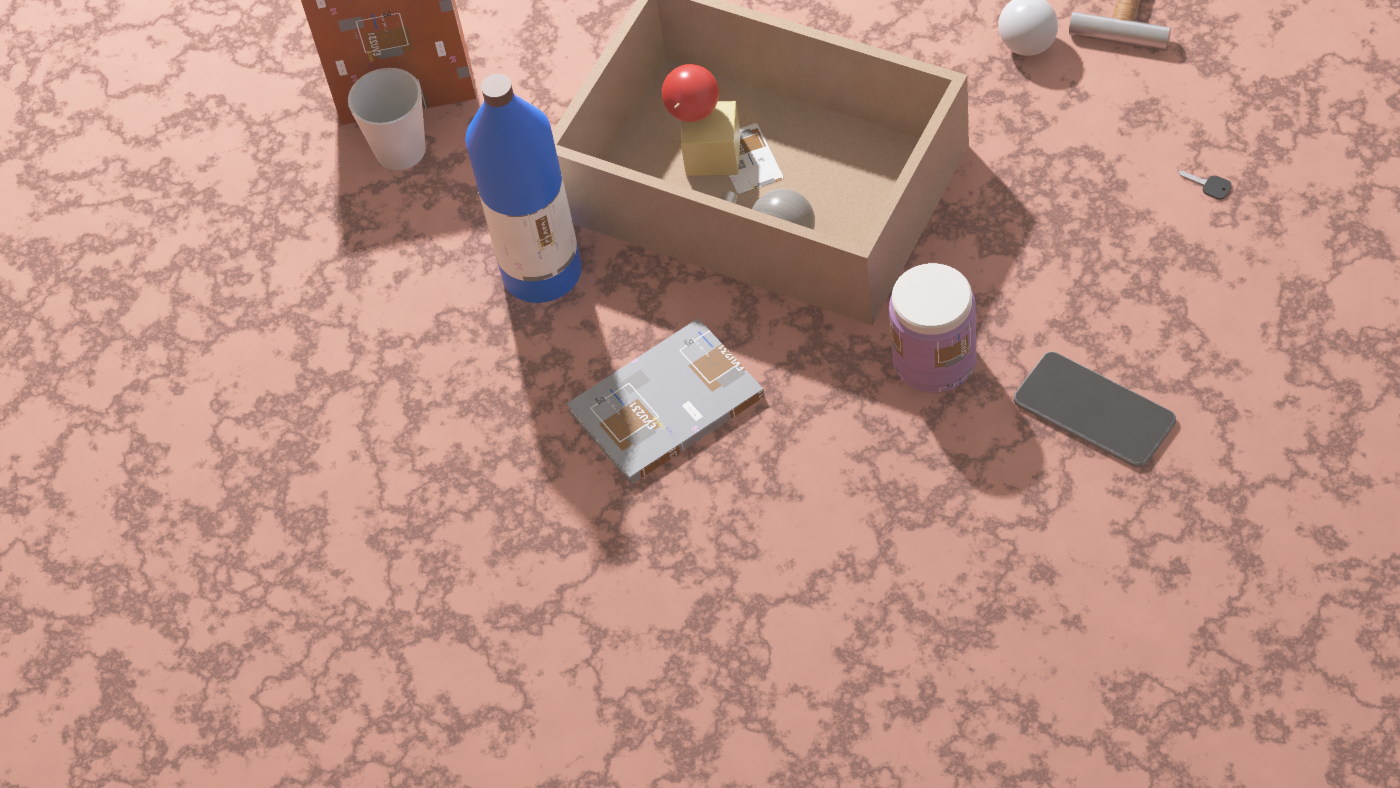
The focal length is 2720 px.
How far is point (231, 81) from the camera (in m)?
3.146
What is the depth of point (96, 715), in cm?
270.1
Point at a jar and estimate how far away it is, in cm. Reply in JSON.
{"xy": [933, 328], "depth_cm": 271.9}
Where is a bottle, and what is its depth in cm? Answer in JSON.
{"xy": [523, 194], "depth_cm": 277.2}
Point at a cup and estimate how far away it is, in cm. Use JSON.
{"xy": [390, 116], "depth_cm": 305.8}
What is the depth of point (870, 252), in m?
2.775
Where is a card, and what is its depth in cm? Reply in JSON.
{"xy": [754, 161], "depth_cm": 300.2}
